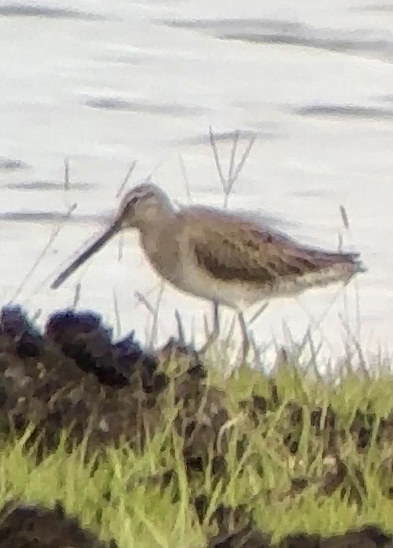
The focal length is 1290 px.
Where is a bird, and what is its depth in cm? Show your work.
Pixel: (221, 254)
Endpoints: (107, 228), (363, 271)
Span in pixels = √((363 - 107)² + (271 - 228)²) = 260 px
Actual span ≈ 16.5 cm
Distance = focal length · actual span / span in pixels = 1290 · 16.5 / 260 = 81.9 cm
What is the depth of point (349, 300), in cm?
82.2
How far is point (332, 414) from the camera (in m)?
0.82
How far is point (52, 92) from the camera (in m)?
0.81
